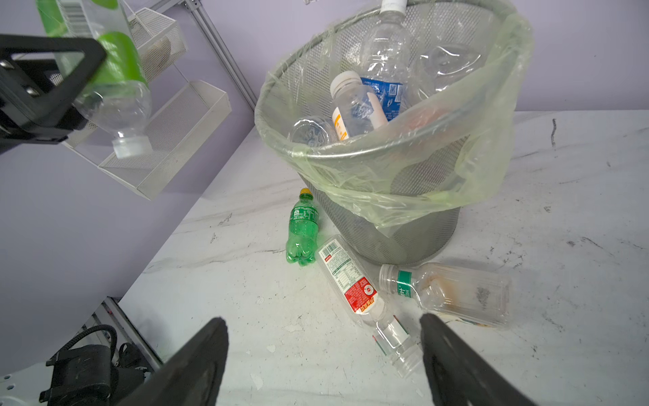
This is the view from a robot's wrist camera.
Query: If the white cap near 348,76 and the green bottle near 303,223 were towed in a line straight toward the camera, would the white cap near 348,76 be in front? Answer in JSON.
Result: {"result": "yes"}
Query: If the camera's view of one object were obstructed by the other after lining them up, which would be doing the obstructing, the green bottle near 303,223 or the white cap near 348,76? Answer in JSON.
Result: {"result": "the white cap"}
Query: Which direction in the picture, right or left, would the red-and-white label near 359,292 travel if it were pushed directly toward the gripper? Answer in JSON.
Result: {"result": "left"}
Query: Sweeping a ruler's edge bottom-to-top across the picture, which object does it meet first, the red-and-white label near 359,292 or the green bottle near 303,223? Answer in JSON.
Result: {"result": "the red-and-white label"}
